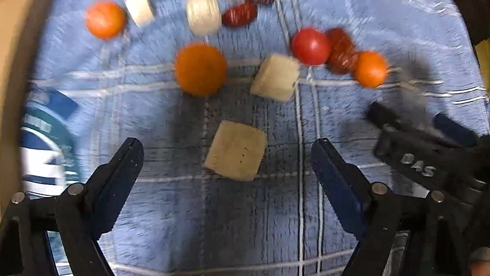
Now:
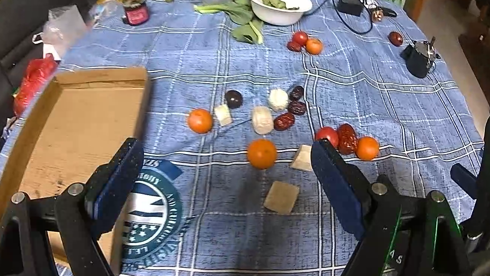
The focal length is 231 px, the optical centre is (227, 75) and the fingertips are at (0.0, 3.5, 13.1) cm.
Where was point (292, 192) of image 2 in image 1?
[255, 141]
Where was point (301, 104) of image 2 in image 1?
out of view
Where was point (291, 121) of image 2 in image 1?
[251, 15]
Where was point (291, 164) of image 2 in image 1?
[252, 88]
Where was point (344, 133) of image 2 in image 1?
[337, 43]
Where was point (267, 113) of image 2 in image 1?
[211, 1]
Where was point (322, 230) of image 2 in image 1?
[304, 201]
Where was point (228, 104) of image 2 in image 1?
out of view
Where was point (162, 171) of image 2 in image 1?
[53, 110]
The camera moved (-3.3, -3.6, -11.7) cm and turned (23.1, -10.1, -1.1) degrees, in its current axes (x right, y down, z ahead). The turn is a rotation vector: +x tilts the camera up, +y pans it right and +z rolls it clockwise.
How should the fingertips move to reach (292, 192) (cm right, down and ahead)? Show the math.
Match in image 1: (255, 141)
Lens distortion: too large to triangulate
Depth by eye ≈ 21.6 cm
Right of the camera ≈ 6.9 cm
Down from the camera ≈ 12.4 cm
From the fingertips = (right, down, depth) - fingertips = (6.9, 12.4, 21.6) - (0.0, 3.5, 13.1) = (6.9, 8.9, 8.5) cm
Between the fingers? no
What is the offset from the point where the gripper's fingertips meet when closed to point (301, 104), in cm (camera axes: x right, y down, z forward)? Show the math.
Match in image 1: out of view, so can't triangulate
Depth by eye ≈ 31.7 cm
Right of the camera ≈ 10.6 cm
Down from the camera ≈ 4.1 cm
From the fingertips = (right, down, depth) - fingertips = (10.6, 4.1, 31.7) - (0.0, 3.5, 13.1) = (10.6, 0.6, 18.6) cm
Between the fingers? no
